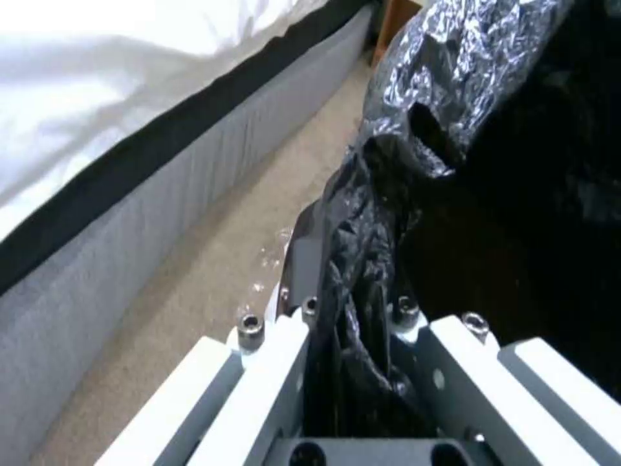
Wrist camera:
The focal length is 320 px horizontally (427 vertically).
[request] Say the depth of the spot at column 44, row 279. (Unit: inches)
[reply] about 14.3 inches
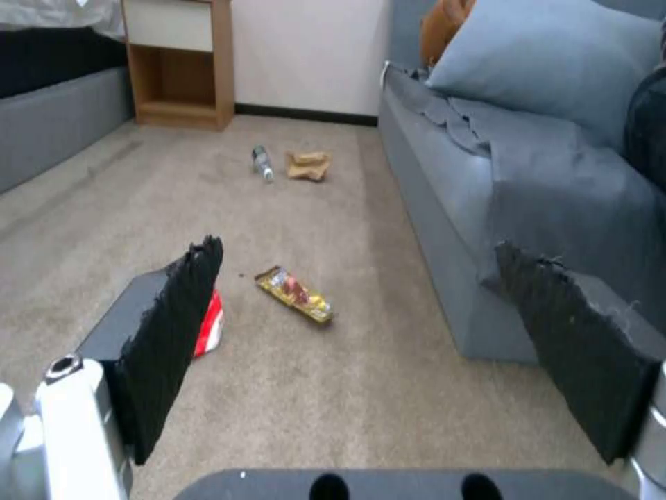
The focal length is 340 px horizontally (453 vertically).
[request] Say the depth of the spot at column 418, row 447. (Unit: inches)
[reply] about 20.8 inches
